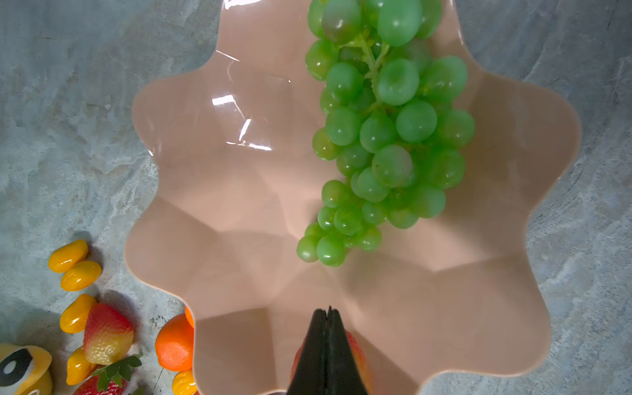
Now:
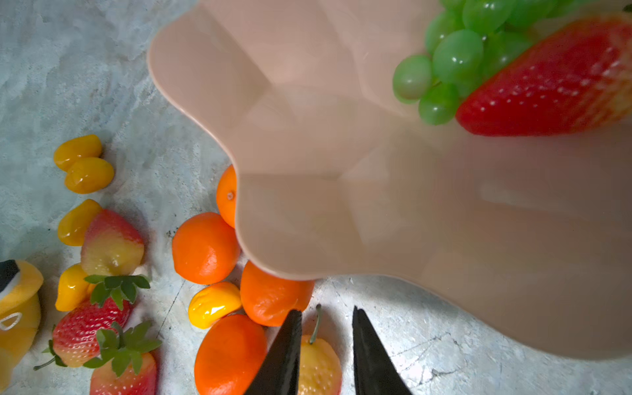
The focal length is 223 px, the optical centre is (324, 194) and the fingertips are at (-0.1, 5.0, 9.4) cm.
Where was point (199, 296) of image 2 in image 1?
[179, 376]
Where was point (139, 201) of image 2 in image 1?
[125, 293]
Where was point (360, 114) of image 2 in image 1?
[285, 253]
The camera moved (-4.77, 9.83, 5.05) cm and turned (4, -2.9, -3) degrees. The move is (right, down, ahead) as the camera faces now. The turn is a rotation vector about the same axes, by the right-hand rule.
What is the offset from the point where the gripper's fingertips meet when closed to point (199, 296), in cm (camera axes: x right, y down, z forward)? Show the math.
In image 1: (179, 376)
Lens distortion: small, but non-square pixels can throw off triangulation
Depth ≈ 14.5 cm
Right of the camera ≈ -8.2 cm
Down from the camera ≈ 6.2 cm
From the fingertips = (right, down, depth) - fingertips = (-8.2, 6.2, 14.5) - (-0.1, 5.0, 9.4) = (-8.1, 1.2, 5.1) cm
If I closed now, would that point be between the fingertips? no
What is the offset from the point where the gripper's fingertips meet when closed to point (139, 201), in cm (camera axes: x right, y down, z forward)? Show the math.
In image 1: (125, 293)
Lens distortion: small, but non-square pixels can throw off triangulation
Depth ≈ 19.0 cm
Right of the camera ≈ -15.9 cm
Down from the camera ≈ 0.5 cm
From the fingertips = (right, down, depth) - fingertips = (-15.9, 0.5, 19.0) - (-0.1, 5.0, 9.4) = (-15.8, -4.5, 9.6) cm
If I closed now, would that point be between the fingertips? no
